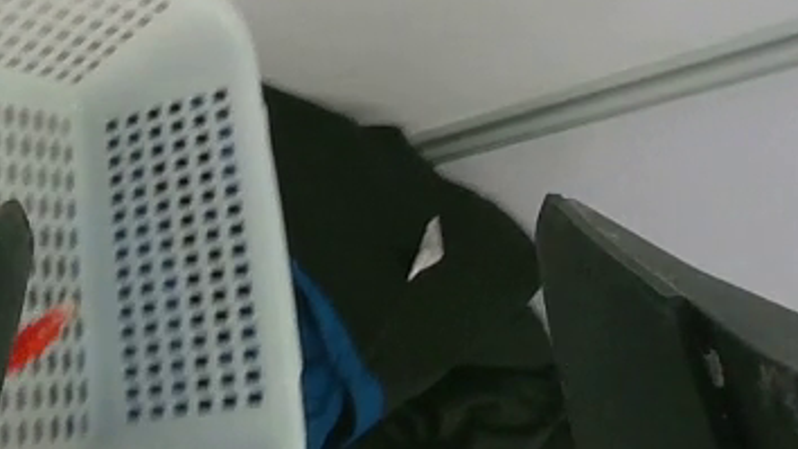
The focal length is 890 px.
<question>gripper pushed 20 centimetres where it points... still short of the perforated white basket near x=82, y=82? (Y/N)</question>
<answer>Y</answer>
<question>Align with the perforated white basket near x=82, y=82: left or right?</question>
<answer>Left</answer>
